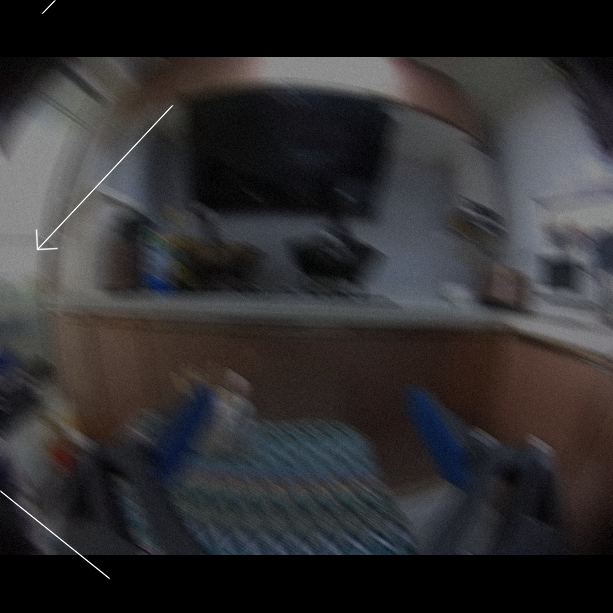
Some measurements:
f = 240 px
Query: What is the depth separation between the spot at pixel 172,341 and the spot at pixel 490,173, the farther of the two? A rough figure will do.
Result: 41 cm
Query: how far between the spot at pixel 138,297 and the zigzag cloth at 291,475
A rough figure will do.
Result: 57 cm
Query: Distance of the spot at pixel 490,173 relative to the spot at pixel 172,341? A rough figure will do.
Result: 181 cm
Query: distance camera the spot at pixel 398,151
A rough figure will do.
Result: 103 cm
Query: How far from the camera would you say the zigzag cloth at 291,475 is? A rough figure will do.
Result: 40 cm
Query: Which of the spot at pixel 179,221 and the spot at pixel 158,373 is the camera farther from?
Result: the spot at pixel 179,221
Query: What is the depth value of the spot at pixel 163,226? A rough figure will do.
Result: 100 cm
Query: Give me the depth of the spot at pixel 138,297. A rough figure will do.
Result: 50 cm
